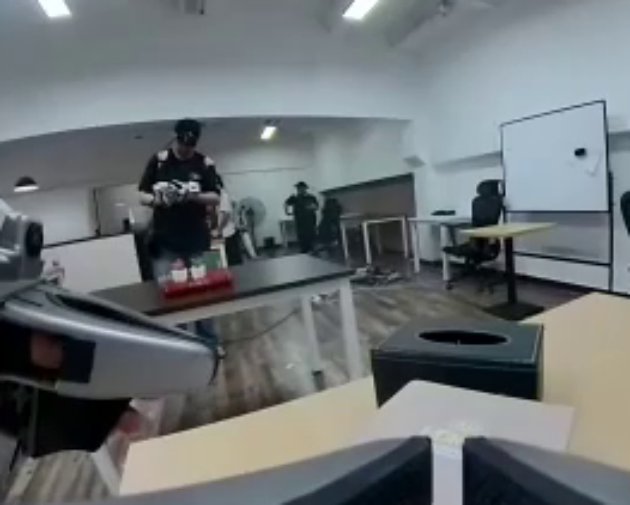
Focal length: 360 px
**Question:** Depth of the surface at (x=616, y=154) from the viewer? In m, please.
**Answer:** 2.121 m from the camera.

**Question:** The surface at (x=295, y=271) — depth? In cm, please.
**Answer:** The depth is 165.6 cm.

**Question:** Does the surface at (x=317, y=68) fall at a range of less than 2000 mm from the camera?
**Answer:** no

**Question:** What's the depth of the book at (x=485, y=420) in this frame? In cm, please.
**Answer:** I'd estimate 26.4 cm.

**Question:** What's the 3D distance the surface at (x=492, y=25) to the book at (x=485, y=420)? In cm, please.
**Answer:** Just about 417.9 cm.

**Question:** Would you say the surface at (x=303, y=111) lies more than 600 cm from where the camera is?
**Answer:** no

